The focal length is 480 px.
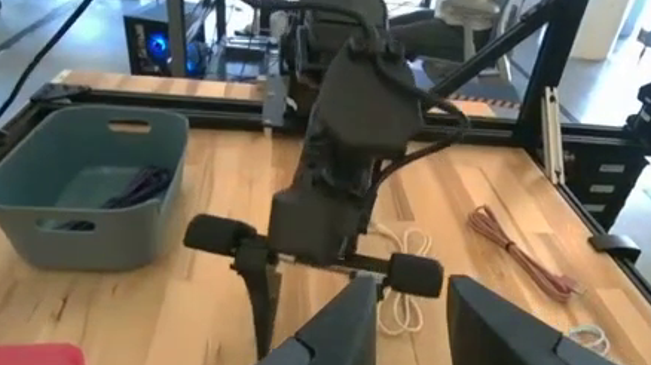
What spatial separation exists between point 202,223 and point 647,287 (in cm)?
47.5

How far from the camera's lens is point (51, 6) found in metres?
4.278

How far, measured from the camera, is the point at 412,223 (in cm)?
56.9

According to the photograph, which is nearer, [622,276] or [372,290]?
[372,290]

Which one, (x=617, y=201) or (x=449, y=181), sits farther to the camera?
(x=617, y=201)

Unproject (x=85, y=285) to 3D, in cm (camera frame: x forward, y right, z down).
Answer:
(44.7, -21.4, 9.4)

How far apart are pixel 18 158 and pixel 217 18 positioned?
8.832ft

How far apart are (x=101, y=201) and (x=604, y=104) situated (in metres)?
3.525

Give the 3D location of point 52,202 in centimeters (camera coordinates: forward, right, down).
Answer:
(53.6, -28.7, 2.2)

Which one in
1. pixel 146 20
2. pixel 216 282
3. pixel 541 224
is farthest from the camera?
pixel 146 20

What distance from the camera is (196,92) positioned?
83.5 cm

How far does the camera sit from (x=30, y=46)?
3.442 metres

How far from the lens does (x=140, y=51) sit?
2501 mm

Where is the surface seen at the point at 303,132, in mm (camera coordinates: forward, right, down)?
(744, -31, -74)

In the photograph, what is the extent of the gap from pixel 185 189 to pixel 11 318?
230 mm

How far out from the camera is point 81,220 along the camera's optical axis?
433 millimetres

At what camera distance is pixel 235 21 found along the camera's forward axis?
3.354m

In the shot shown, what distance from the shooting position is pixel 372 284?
10.1 cm

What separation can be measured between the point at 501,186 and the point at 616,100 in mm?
3333

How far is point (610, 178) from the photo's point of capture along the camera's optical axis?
0.797m

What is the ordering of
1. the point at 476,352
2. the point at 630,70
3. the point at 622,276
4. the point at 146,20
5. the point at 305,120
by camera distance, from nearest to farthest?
the point at 476,352 < the point at 622,276 < the point at 305,120 < the point at 146,20 < the point at 630,70

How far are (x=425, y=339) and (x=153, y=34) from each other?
2.376 meters

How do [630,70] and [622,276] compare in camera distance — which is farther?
[630,70]
